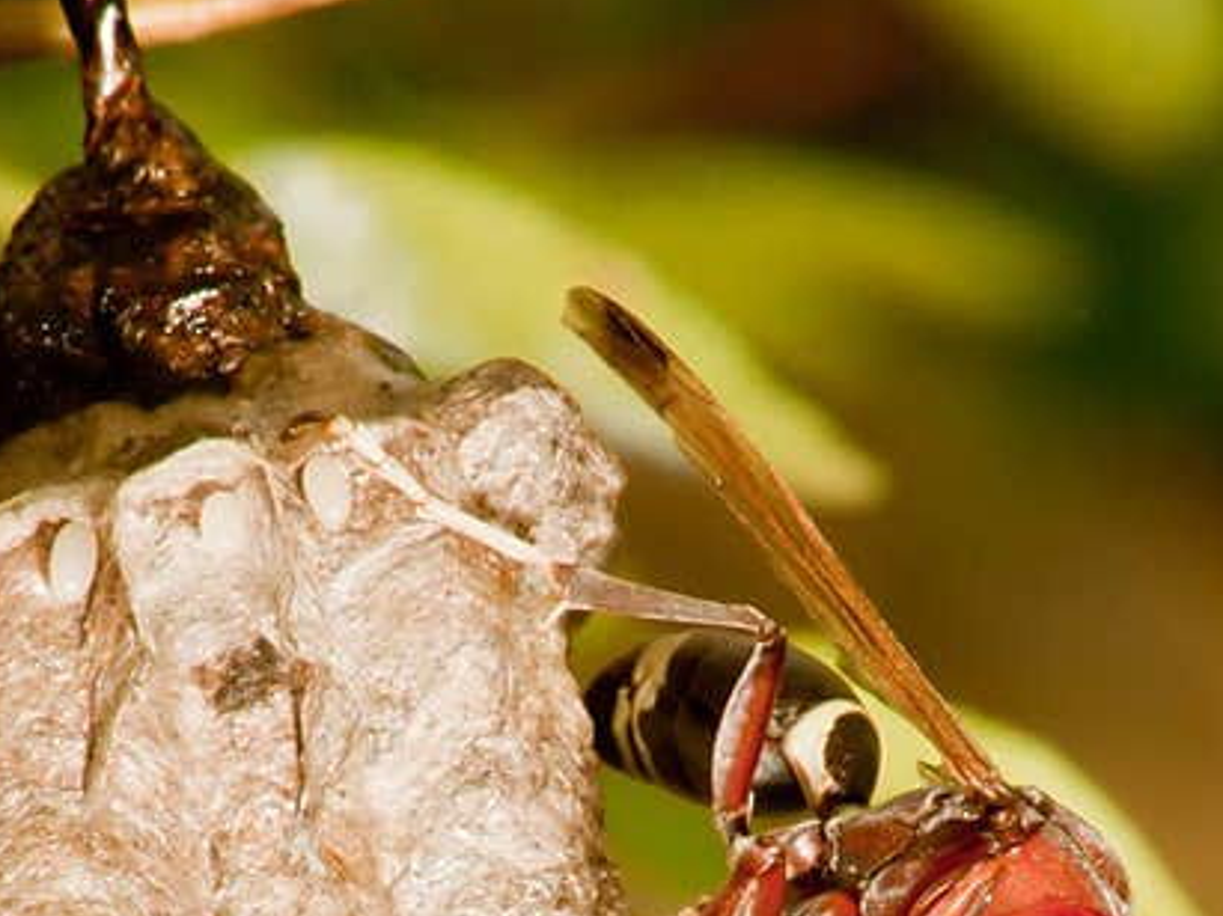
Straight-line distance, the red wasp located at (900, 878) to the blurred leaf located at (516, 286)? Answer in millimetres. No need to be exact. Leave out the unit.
19
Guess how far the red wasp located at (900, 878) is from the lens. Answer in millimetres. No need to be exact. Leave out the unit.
72
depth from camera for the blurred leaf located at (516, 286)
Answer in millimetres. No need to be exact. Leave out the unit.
84
